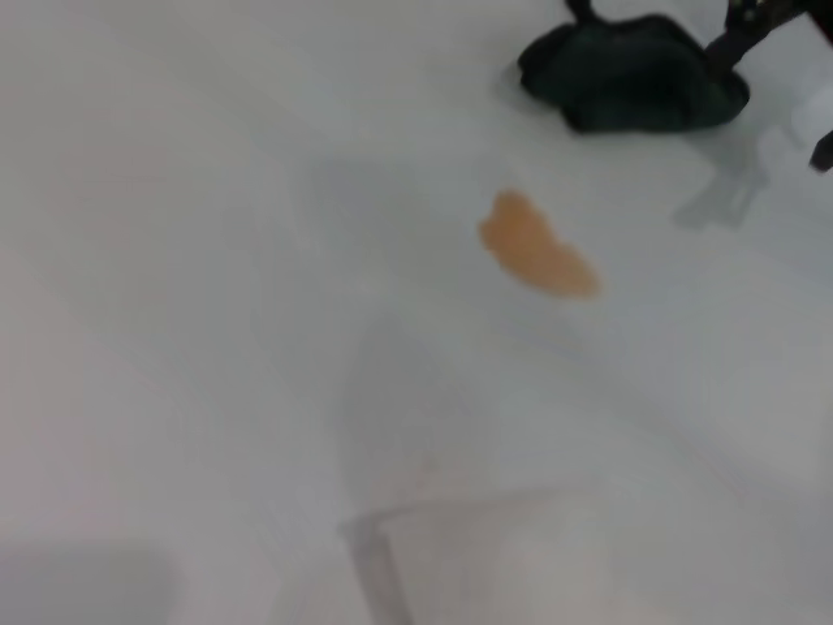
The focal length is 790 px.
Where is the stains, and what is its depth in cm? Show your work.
Pixel: (536, 255)
Edges: (492, 208), (576, 297)
Apparent span = √((576 − 492)² + (297 − 208)²) = 122 px
Real span ≈ 5.8 cm
Depth = focal length × real span / apparent span = 790 × 5.8 / 122 = 37.6 cm
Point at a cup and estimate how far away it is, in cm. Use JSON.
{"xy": [521, 561], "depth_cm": 29.9}
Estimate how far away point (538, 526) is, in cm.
30.7
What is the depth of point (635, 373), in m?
0.355
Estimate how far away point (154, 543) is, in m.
0.267
